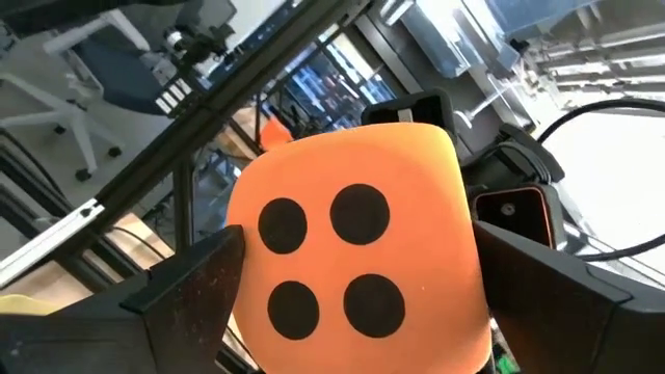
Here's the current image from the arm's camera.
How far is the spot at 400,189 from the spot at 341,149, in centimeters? 2.1cm
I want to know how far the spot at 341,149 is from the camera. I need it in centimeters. 10.0cm
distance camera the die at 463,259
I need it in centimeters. 9.0cm
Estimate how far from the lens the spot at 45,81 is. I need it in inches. 59.3in
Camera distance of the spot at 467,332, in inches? 3.5in
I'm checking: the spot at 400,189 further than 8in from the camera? No
